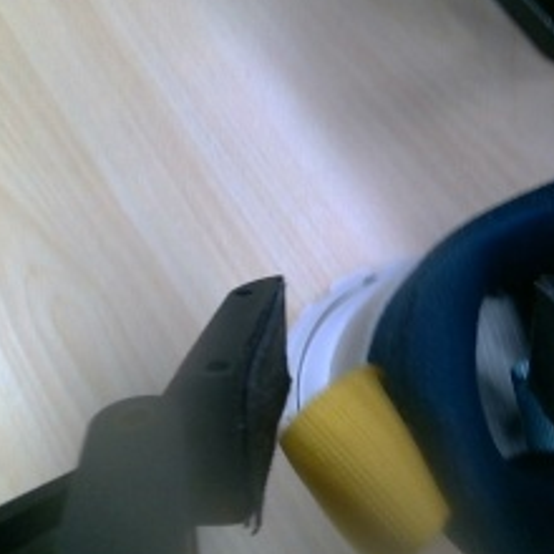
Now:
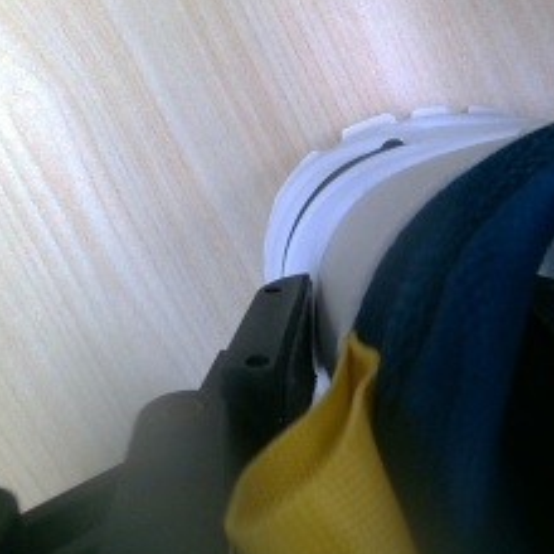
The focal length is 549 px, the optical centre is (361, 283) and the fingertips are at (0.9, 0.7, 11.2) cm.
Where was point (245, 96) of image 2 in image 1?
[247, 274]
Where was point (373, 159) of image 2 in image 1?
[356, 295]
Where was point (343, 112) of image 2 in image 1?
[328, 275]
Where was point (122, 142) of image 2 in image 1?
[147, 326]
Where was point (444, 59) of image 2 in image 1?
[399, 224]
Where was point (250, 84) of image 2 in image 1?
[251, 264]
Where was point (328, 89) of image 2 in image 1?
[314, 260]
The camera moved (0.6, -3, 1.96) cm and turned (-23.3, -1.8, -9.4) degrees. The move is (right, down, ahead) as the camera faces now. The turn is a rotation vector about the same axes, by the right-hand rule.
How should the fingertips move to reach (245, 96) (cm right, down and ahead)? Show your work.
In image 1: (247, 274)
Lens distortion: small
Corrected for the turn = (247, 274) rotated by (23.3, 1.8, 9.4) degrees = (277, 18)
Disparity in y = 18 − 96 = -78 px
Pixels from centre = 18 − 283 = -265 px
Depth = (focal length × move down − pixels from centre × move ahead) ÷ disparity = (549 × (-3) − (-265) × 1.96) ÷ (-78) = (-1647 − (-519.4)) ÷ (-78) = -1127.6 ÷ (-78) = 14.5 cm
Right of the camera = (x − centre x) × depth ÷ focal length = (245 − 361) × 14.5 ÷ 549 = -3.1 cm
Down from the camera = (y − centre y) × depth ÷ focal length = (96 − 283) × 14.5 ÷ 549 = -4.9 cm
Offset = (right, down, depth) − fingertips = (-3.1, -4.9, 14.5) − (0.9, 0.7, 11.2) = (-4.0, -5.6, 3.3) cm
Between the fingers? no
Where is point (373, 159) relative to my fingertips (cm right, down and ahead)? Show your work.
In image 1: (356, 295)
Lens distortion: small
Corrected for the turn = (356, 295) rotated by (23.3, 1.8, 9.4) degrees = (391, 62)
Disparity in y = 62 − 159 = -97 px
Pixels from centre = 62 − 283 = -221 px
Depth = (focal length × move down − pixels from centre × move ahead) ÷ disparity = (549 × (-3) − (-221) × 1.96) ÷ (-97) = (-1647 − (-433.16)) ÷ (-97) = -1213.84 ÷ (-97) = 12.5 cm
Right of the camera = (x − centre x) × depth ÷ focal length = (373 − 361) × 12.5 ÷ 549 = 0.3 cm
Down from the camera = (y − centre y) × depth ÷ focal length = (159 − 283) × 12.5 ÷ 549 = -2.8 cm
Offset = (right, down, depth) − fingertips = (0.3, -2.8, 12.5) − (0.9, 0.7, 11.2) = (-0.6, -3.5, 1.3) cm
Between the fingers? no
